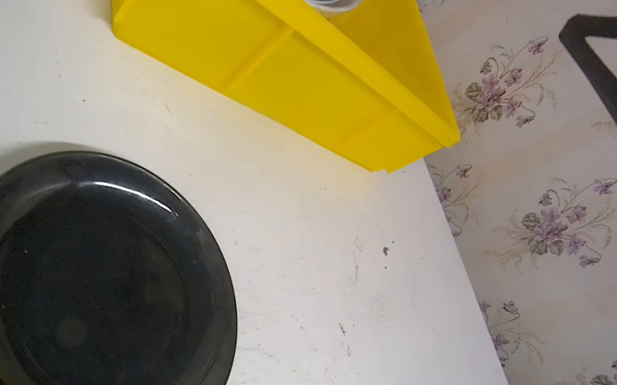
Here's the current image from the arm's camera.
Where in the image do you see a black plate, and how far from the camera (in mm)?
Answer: (89, 308), 198 mm
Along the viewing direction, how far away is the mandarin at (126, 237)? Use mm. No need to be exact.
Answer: Not in view.
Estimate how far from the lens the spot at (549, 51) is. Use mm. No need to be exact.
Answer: 703 mm.
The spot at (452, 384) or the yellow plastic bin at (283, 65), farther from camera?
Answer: The spot at (452, 384).
